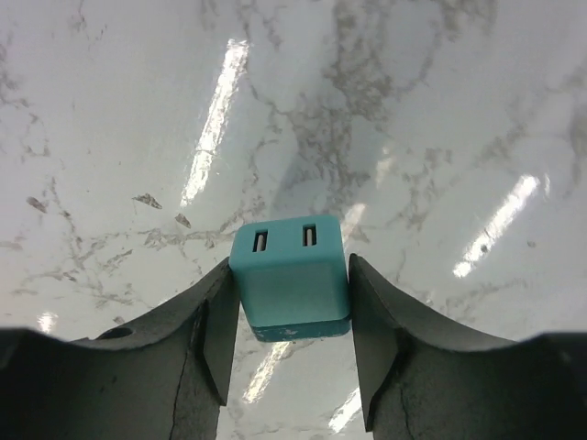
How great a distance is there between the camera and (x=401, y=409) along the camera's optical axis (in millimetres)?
72

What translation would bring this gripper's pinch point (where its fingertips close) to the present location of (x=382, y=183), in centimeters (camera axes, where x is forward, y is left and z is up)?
(2.1, -4.1, 3.6)

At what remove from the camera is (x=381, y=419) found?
0.295 feet

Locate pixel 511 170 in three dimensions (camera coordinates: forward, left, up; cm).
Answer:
(16.3, -9.7, 2.3)

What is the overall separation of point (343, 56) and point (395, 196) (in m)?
0.068

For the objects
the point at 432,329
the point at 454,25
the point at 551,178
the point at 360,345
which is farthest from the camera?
the point at 551,178

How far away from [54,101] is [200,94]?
0.226 feet

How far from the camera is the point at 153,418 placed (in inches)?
2.54

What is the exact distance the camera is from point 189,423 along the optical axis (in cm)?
8.0

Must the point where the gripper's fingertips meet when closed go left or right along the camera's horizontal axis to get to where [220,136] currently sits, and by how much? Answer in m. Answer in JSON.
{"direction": "left", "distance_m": 0.034}

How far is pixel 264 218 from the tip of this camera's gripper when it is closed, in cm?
4.2

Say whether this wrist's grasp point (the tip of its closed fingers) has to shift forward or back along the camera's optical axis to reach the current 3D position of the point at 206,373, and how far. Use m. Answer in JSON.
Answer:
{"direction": "back", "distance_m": 0.058}

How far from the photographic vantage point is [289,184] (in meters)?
0.174

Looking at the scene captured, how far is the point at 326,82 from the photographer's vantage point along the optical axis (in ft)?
0.496

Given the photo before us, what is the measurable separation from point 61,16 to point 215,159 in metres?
0.083

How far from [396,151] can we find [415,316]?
96 millimetres

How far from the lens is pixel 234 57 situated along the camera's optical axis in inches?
5.88

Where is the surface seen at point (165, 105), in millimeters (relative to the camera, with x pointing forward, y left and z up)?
(161, 60, 52)

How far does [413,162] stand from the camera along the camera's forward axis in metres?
0.164

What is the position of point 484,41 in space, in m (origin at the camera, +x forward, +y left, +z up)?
(0.140, -0.073, 0.071)

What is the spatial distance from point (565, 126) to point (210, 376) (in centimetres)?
17.0

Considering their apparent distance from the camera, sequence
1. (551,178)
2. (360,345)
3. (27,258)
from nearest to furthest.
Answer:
(360,345) → (551,178) → (27,258)

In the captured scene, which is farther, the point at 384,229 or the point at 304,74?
the point at 384,229

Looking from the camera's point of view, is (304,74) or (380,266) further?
(380,266)

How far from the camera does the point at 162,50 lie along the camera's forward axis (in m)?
0.150

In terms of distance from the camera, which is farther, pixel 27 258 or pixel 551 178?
pixel 27 258

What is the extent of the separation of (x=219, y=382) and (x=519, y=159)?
6.05 inches
